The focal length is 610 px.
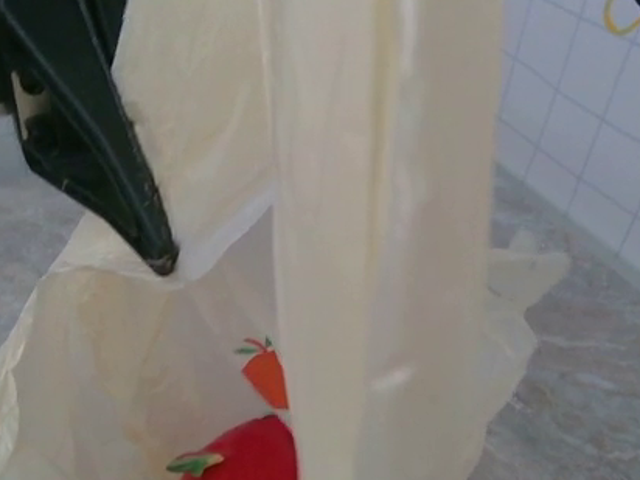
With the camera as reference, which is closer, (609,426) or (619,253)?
(609,426)

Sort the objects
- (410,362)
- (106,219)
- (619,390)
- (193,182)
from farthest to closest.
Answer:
(619,390) > (106,219) > (193,182) > (410,362)

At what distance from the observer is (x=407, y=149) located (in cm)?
5.7

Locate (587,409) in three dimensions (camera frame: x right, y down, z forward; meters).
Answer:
(0.213, 0.134, 0.472)

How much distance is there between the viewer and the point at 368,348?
6.0cm

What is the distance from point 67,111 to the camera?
15.9 cm

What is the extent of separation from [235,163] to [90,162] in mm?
65

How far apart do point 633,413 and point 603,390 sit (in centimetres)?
2.8

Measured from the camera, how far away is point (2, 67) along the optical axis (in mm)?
182

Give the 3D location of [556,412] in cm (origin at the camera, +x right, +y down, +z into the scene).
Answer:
(18.7, 13.6, 47.0)

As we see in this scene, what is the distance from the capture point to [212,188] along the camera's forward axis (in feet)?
0.498

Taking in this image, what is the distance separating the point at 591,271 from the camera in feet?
1.990

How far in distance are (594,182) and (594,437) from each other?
311 millimetres

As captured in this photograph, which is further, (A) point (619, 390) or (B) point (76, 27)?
(A) point (619, 390)

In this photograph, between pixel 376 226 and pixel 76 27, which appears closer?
pixel 376 226

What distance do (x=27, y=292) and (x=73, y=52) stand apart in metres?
0.455

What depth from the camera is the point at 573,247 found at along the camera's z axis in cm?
63.7

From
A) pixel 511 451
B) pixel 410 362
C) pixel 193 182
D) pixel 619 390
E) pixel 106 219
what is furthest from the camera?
pixel 619 390

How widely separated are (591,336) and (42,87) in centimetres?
50.0

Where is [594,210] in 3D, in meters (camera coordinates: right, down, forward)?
(0.303, -0.032, 0.672)

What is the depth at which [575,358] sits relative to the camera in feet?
1.689

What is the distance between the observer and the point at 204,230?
155 millimetres

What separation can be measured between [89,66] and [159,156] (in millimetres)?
31
